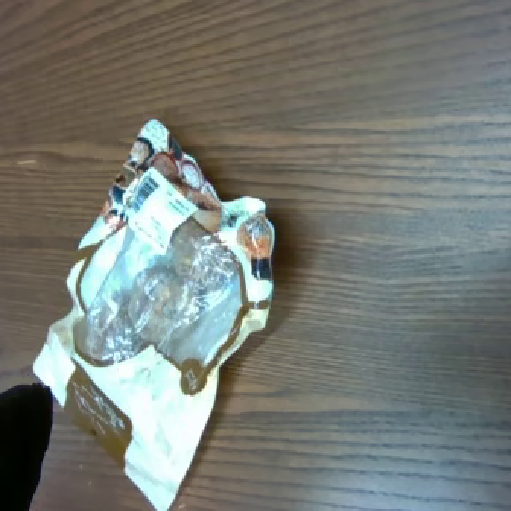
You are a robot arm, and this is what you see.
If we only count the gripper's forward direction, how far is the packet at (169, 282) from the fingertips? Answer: 19.0 centimeters.
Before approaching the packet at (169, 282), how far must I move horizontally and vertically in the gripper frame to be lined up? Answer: It's 7.1 centimeters to the left and 8.0 centimeters down.
